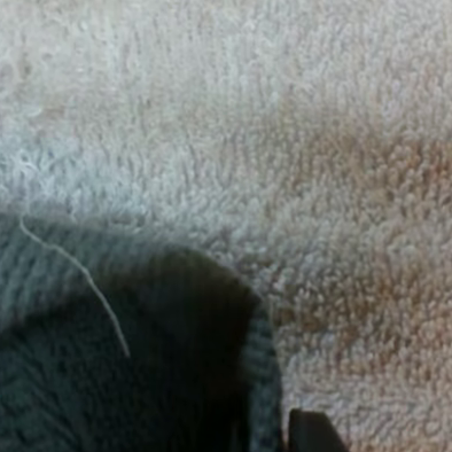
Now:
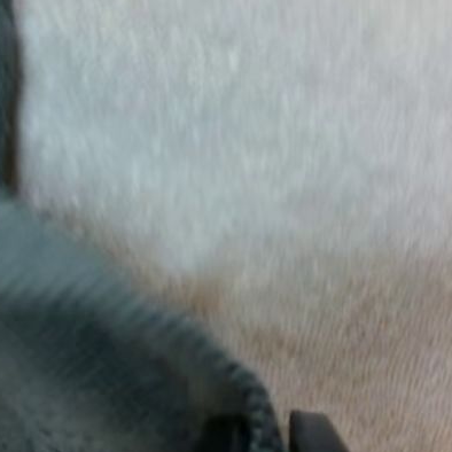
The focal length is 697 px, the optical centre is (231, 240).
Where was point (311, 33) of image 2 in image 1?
out of view
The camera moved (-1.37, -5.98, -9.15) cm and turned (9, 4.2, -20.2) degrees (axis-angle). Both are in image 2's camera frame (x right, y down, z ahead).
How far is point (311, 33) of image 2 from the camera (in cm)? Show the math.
Match in image 1: out of view, so can't triangulate
Estimated depth ≈ 26.4 cm
